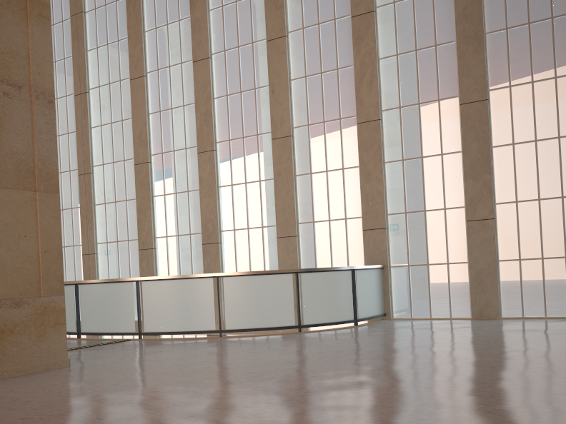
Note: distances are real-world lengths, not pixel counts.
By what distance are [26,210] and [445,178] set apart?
1257cm

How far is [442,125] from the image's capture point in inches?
784

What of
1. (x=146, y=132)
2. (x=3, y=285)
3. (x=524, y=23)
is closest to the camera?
(x=3, y=285)

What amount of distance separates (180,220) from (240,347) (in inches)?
445

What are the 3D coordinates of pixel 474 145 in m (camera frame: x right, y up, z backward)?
(5.65, 1.95, -19.23)

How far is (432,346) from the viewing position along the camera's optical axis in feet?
42.5

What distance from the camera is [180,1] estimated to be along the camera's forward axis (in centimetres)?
2539

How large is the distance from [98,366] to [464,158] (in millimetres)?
12427

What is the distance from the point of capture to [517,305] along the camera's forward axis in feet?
60.5

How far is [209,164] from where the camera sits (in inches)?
948

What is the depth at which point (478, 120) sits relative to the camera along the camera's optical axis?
1923 cm

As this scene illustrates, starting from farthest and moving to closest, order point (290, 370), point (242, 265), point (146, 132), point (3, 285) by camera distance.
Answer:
point (146, 132), point (242, 265), point (3, 285), point (290, 370)

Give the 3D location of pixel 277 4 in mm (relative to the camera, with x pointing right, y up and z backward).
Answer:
(-207, 7248, -22960)

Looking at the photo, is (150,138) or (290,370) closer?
(290,370)

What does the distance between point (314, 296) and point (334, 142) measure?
20.7 ft

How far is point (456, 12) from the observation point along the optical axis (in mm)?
19773

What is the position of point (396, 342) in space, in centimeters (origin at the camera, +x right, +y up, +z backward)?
(252, -290, -1400)

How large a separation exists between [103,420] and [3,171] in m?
6.26

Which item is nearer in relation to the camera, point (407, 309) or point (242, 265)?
point (407, 309)

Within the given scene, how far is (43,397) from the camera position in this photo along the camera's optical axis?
356 inches

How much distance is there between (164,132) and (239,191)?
441 cm

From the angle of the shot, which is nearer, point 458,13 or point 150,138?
point 458,13

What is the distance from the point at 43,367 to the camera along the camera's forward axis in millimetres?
11858
